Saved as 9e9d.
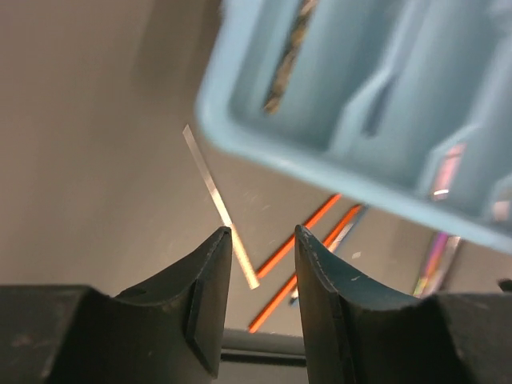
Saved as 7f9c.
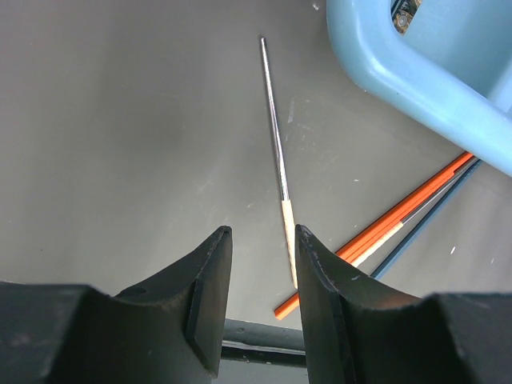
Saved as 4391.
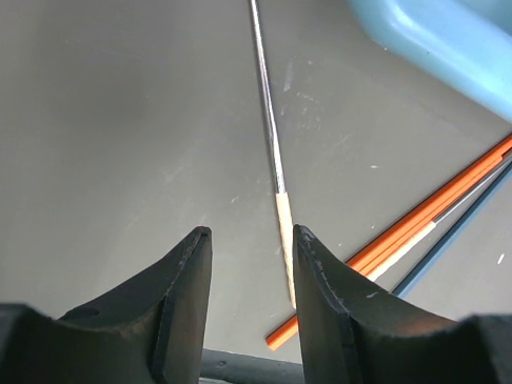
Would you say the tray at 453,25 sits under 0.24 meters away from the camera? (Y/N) Y.
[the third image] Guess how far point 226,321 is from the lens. 0.251 meters.
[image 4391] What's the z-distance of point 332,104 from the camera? 0.213 meters.
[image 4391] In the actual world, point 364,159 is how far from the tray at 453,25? 0.123 meters.
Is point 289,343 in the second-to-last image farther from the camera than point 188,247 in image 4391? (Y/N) Y.
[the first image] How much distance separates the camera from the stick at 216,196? 0.304 meters.
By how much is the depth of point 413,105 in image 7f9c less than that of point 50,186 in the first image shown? 0.134 meters.
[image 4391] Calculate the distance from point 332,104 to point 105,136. 0.113 meters.
